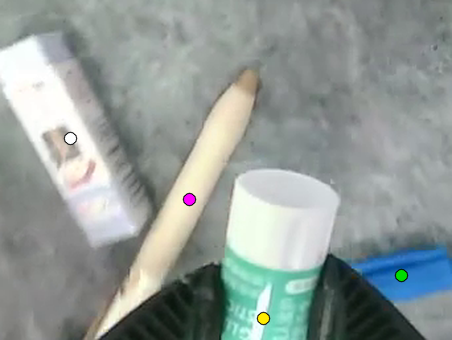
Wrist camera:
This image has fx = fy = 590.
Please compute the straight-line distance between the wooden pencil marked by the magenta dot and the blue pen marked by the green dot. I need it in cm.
Approximately 6.9 cm.
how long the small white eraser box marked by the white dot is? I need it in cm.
Approximately 6.1 cm.
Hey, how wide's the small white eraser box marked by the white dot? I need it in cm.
Approximately 2.1 cm.
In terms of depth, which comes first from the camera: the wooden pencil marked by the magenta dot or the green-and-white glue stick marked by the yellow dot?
The green-and-white glue stick.
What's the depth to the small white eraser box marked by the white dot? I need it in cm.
Approximately 17.0 cm.
